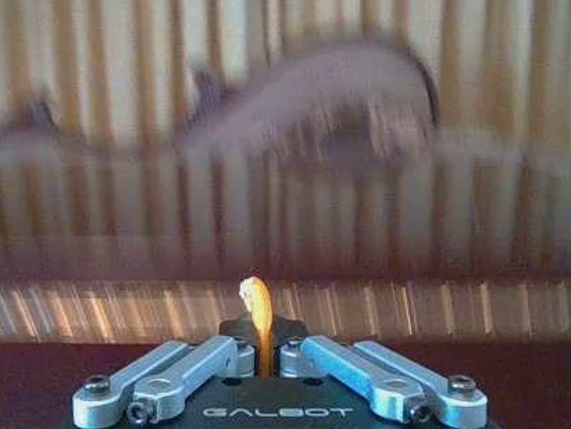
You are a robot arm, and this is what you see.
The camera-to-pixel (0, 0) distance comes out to 2.20 m.
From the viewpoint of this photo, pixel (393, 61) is 1.83 m away.
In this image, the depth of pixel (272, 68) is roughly 1.83 m.
